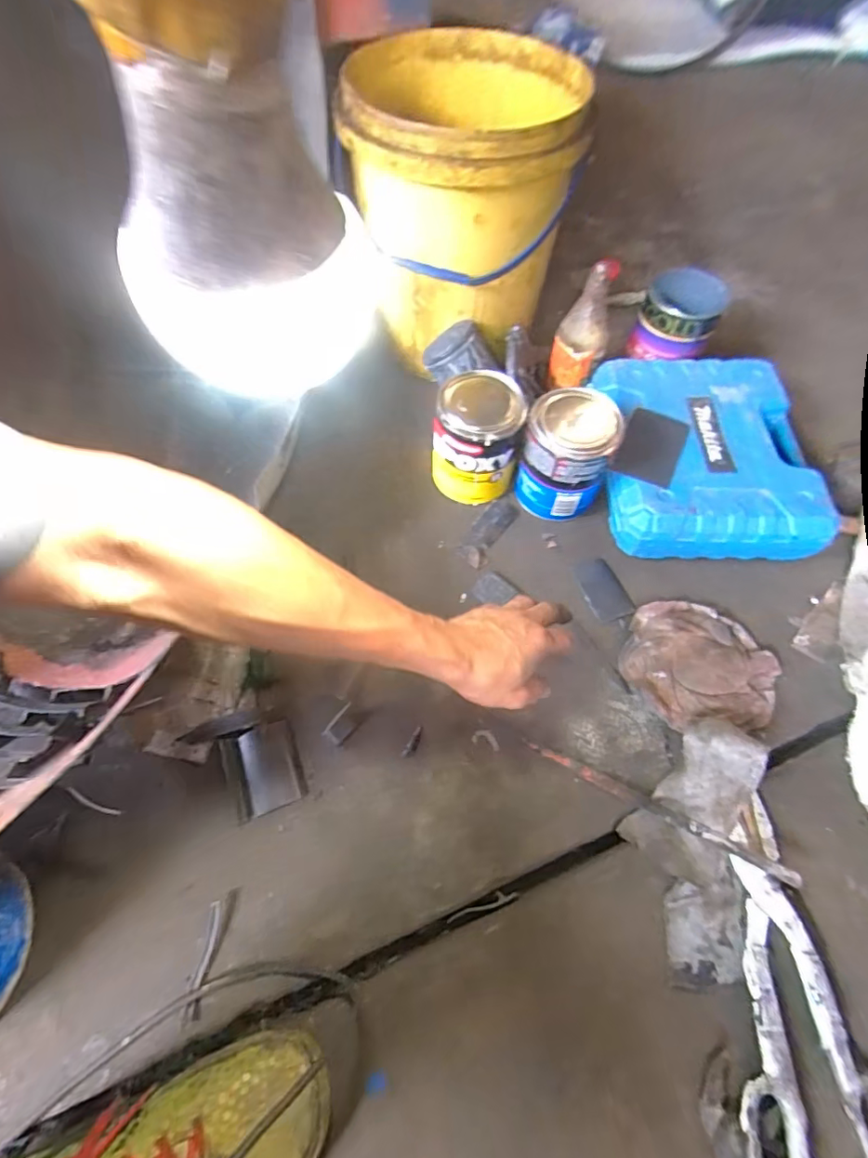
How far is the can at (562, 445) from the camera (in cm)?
62.8
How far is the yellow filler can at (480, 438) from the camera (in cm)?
63.9
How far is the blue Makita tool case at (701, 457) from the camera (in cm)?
66.2
